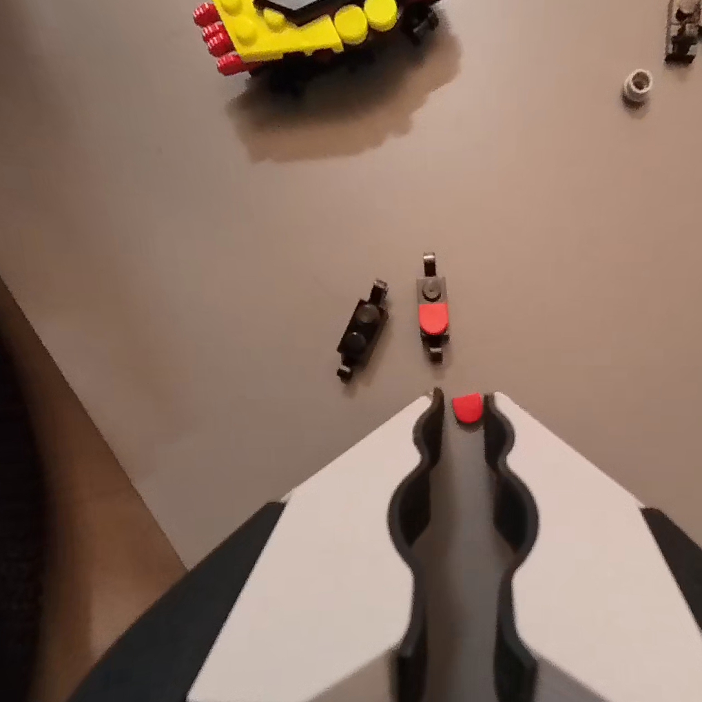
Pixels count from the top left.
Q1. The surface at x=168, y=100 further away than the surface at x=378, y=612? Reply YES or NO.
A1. YES

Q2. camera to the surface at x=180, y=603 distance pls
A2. 7.8 cm

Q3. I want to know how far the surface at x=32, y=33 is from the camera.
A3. 19.1 cm

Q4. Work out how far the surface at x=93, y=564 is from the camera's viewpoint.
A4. 21.3 cm

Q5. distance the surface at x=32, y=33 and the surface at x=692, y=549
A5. 21.1 cm

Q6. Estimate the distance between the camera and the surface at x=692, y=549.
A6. 7.2 cm

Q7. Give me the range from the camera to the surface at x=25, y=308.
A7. 17.9 cm

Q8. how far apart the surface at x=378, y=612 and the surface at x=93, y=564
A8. 17.5 cm

